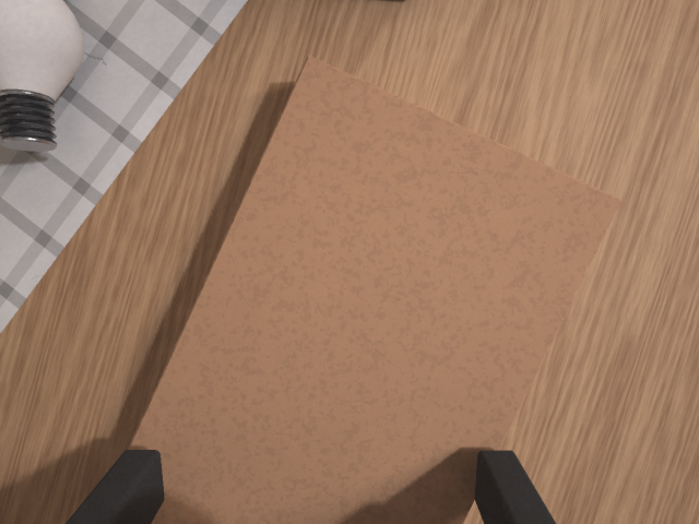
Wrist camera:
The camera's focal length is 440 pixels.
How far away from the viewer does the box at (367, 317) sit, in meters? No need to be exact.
Close to 0.15 m.
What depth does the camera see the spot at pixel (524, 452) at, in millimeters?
172 mm from the camera.
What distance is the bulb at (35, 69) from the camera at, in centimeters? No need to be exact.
Close to 15 cm.
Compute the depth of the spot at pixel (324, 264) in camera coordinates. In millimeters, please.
Roughly 150 mm from the viewpoint.
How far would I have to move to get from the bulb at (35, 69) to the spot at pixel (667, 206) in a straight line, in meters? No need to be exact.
roughly 0.23 m
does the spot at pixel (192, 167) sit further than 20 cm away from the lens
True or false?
false
